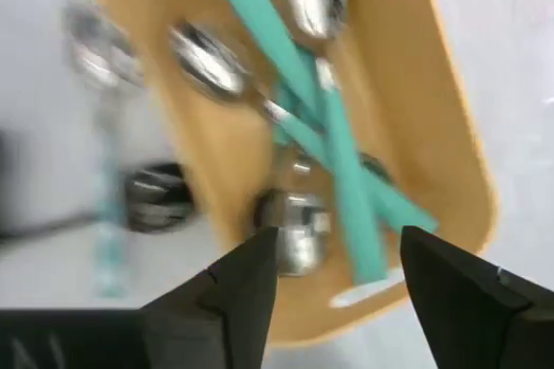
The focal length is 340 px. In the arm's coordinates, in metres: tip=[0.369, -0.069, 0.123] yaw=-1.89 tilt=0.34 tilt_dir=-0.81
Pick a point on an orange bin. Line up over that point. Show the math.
Orange bin: at (464, 168)
Where the gripper would land: (294, 199)
Gap right in the image ≈ 0.085 m
Gap up in the image ≈ 0.021 m
Image right, in the arm's axes = (cos(yaw), sin(yaw)) = (cos(-1.89), sin(-1.89)) = (-0.314, -0.949)
Image up, in the arm's axes = (-sin(yaw), cos(yaw)) = (0.949, -0.314)
Move = gap right × image right + gap up × image up = 0.085 × (-0.314, -0.949) + 0.021 × (0.949, -0.314) = (-0.007, -0.087) m
New position = tip + move = (0.369, -0.069) + (-0.007, -0.087) = (0.362, -0.156) m
Distance to move = √((-0.007)² + (-0.087)²) = 0.087 m
Lined up before moving (within 0.02 m)? 0.087 ≥ 0.02, so no
